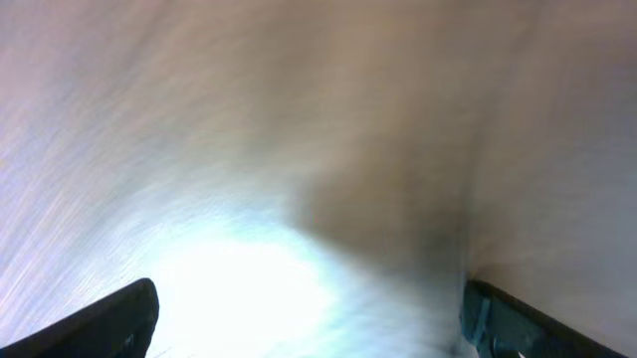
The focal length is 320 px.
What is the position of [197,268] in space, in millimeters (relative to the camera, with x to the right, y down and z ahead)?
(-52, 40, 143)

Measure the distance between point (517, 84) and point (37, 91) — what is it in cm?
23.5

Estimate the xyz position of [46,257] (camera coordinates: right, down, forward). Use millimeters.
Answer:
(-162, 48, 193)

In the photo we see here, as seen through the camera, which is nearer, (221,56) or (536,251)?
(536,251)

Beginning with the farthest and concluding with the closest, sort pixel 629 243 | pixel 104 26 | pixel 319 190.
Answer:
pixel 104 26, pixel 319 190, pixel 629 243

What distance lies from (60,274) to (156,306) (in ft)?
0.461

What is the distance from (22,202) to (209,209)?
0.151 m

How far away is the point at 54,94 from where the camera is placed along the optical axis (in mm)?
176

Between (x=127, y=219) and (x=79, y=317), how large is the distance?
0.102 m

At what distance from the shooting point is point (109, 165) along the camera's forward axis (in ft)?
0.530

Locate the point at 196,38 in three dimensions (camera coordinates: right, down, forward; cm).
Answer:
(-4.9, -5.8, 13.2)

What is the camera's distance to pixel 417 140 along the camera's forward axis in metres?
0.100

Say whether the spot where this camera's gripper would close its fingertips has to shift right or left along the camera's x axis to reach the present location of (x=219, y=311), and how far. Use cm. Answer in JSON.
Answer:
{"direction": "left", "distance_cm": 4.1}

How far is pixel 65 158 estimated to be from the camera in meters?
0.176

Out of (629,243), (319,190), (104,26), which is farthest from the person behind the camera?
(104,26)

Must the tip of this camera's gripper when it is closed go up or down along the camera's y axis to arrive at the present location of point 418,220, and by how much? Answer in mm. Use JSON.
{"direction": "up", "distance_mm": 22}

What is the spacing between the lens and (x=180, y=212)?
14.4 centimetres

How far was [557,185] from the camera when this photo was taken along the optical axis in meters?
0.086

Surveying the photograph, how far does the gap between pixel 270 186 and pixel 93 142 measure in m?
0.109

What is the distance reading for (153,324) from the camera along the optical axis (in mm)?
94

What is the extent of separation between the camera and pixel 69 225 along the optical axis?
181mm

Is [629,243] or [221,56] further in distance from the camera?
[221,56]

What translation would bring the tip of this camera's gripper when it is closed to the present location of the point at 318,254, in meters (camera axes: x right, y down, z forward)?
(0.001, -0.007, 0.023)

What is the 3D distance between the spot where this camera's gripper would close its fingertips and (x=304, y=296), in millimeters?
29

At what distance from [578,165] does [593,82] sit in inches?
0.84

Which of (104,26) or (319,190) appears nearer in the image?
(319,190)

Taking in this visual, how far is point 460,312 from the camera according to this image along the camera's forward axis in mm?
99
